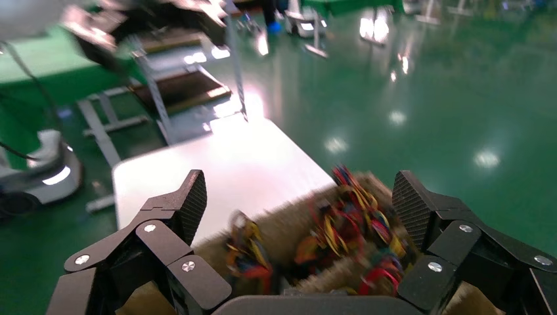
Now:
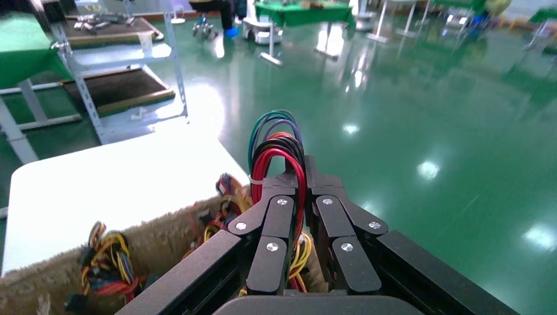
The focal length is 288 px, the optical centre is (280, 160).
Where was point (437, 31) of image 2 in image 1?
[495, 6]
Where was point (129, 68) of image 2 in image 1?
[187, 70]
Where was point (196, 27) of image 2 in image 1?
[241, 26]
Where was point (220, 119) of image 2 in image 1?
[270, 114]
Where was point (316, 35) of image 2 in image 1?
[359, 22]
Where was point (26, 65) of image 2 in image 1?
[111, 74]
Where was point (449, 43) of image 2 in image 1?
[510, 18]
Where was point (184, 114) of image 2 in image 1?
[242, 110]
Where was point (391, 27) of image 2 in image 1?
[442, 7]
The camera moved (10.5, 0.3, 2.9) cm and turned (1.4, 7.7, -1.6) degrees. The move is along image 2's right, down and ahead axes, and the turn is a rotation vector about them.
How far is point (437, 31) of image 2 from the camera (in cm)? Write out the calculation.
Match in image 1: (495, 6)
Lens distortion: small
Corrected for the turn = (495, 6) rotated by (-1.4, -7.7, 1.6) degrees = (441, 32)
Parallax in x = 441 - 437 = 4 px, too small to triangulate
Estimated depth: about 504.1 cm
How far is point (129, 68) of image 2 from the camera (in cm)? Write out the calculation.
Match in image 1: (187, 70)
Lens distortion: small
Corrected for the turn = (187, 70) rotated by (-1.4, -7.7, 1.6) degrees = (146, 70)
Parallax in x = 146 - 129 = 17 px
Pixels from centre = 146 - 280 = -134 px
Depth = (focal length * move right - pixels from centre * move ahead) / parallax = (288 * 10.5 - (-134) * 2.9) / 17 = (3024 - (-388.6)) / 17 = 3412.6 / 17 = 200.7 cm
